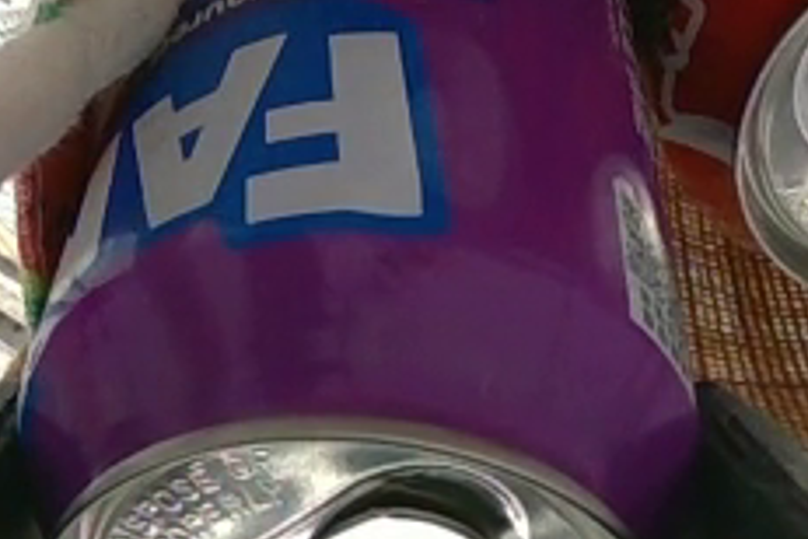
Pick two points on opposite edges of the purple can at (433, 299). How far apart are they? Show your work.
True size ≈ 5.7 cm
Opposite edges: (77, 218), (687, 357)
Apparent size = √((687 − 77)² + (357 − 218)²) = 626 px
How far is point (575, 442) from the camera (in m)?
0.109
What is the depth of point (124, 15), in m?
0.128
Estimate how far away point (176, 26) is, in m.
0.143
